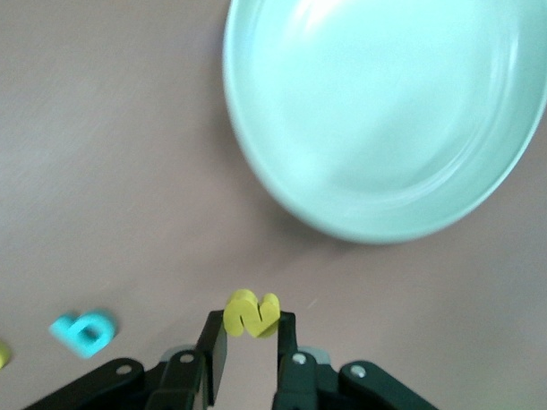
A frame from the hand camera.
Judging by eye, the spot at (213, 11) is 7.5 inches from the camera.
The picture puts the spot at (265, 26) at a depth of 7.5 inches.
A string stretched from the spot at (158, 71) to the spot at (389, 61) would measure 5.4 inches.
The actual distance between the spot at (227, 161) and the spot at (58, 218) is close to 4.1 inches.
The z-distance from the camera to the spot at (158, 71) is 7.6 inches.
